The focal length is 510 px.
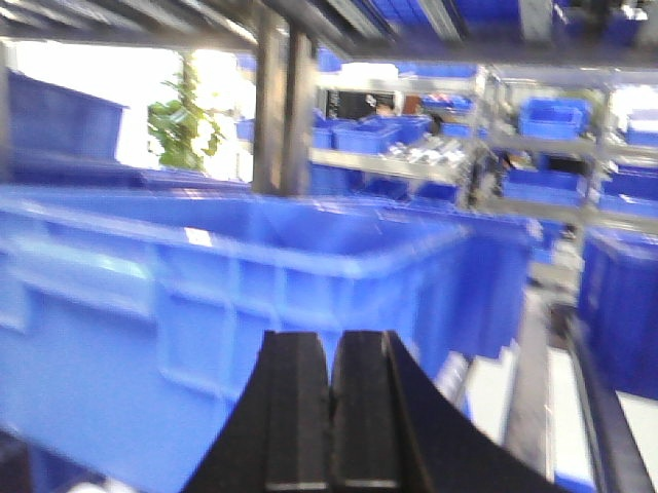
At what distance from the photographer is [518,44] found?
866 mm

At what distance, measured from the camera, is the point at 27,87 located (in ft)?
3.27

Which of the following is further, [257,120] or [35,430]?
[257,120]

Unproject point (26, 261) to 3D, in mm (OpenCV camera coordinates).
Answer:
(-175, 19, 294)

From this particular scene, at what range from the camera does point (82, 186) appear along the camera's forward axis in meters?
0.70

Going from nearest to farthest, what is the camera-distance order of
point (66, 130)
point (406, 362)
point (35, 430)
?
point (406, 362) < point (35, 430) < point (66, 130)

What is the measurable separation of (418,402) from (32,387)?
0.31 metres

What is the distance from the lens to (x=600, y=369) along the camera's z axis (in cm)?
59.6

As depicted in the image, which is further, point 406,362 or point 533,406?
point 533,406

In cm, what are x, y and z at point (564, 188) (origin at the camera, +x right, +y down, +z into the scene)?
(105.6, -18.2, 231.6)

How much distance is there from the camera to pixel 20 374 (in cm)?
31.5

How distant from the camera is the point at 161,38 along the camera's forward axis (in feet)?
3.41

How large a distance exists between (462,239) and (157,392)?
328mm

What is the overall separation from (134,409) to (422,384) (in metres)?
0.24

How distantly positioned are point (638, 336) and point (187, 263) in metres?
0.51

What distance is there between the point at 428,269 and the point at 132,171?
553 mm

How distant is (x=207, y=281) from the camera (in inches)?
10.10

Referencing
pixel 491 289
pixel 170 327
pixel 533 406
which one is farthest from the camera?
pixel 491 289

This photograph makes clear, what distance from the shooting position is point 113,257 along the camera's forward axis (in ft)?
0.89

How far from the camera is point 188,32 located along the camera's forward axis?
3.346 ft

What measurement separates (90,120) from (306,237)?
714 mm

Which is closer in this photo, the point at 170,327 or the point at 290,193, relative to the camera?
the point at 170,327

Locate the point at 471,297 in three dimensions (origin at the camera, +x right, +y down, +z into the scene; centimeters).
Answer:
(16.5, 8.1, 59.9)
